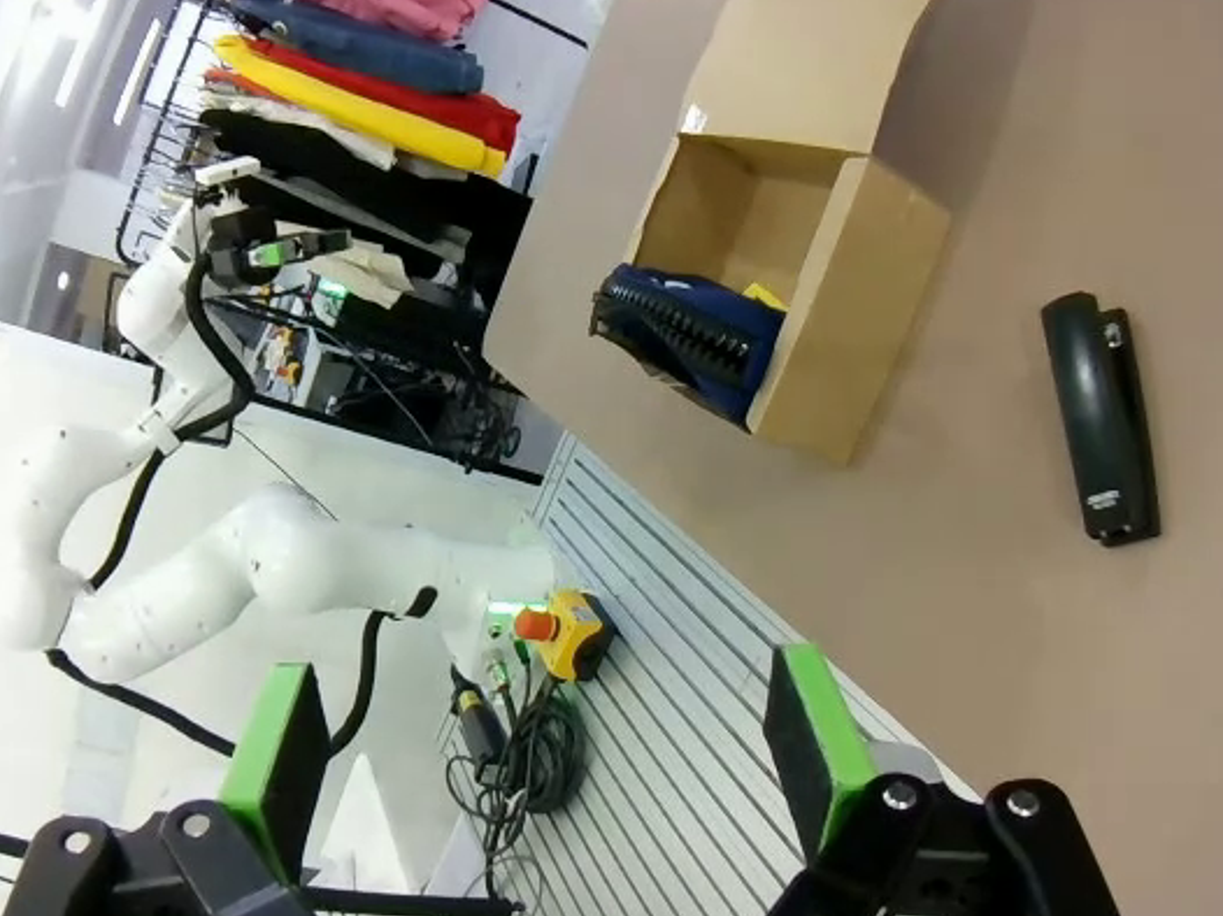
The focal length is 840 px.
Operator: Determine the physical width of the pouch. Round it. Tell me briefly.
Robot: Roughly 0.07 metres.
